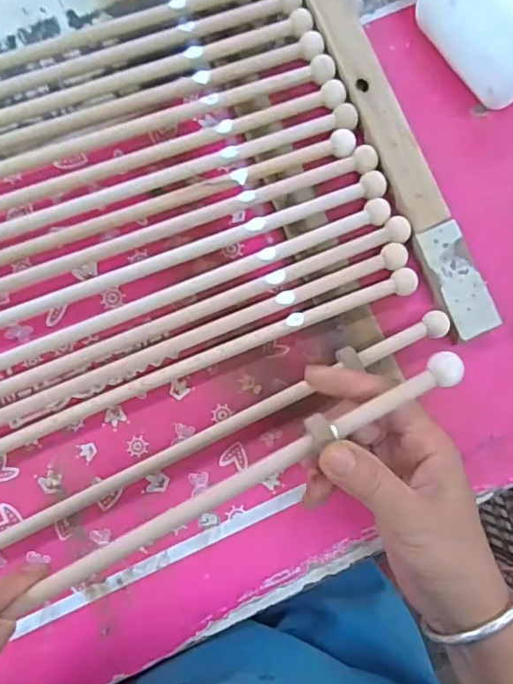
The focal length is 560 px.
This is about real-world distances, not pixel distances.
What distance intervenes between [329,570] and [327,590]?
0.119ft

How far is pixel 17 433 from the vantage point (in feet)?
1.239

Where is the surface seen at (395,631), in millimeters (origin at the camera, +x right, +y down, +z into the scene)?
(101, 211, 390)

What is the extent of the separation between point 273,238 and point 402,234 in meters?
0.091

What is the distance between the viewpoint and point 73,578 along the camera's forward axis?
0.284m

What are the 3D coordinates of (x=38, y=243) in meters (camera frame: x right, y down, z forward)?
(-0.151, -0.067, 0.402)

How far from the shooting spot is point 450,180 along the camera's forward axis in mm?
422

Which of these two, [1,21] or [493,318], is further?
[1,21]

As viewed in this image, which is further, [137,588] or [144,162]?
[144,162]

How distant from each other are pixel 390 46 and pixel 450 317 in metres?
0.214

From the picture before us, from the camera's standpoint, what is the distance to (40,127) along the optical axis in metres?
0.415

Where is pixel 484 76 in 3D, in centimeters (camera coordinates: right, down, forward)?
(15.5, -17.9, 39.1)

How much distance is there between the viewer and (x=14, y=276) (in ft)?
1.305

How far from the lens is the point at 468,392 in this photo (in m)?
0.388

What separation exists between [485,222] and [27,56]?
352mm

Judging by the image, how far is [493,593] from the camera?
28.4 cm

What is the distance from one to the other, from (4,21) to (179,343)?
10.42 inches

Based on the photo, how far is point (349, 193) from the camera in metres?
0.404

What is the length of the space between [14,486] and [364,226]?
0.298 meters

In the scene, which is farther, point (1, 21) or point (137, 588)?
point (1, 21)

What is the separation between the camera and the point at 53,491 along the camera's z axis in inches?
14.72
